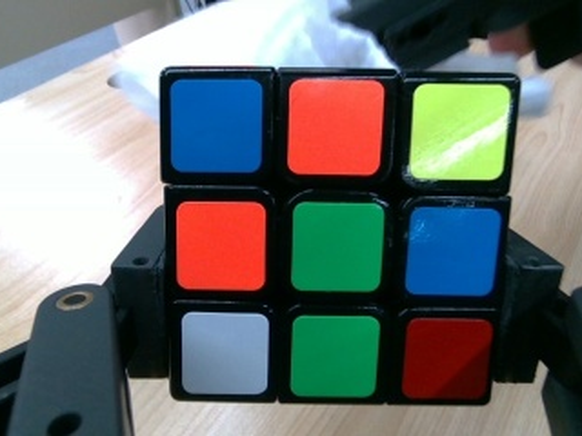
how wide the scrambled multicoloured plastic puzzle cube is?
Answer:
6.1 cm.
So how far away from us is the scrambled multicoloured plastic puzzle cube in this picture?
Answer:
6.8 cm.
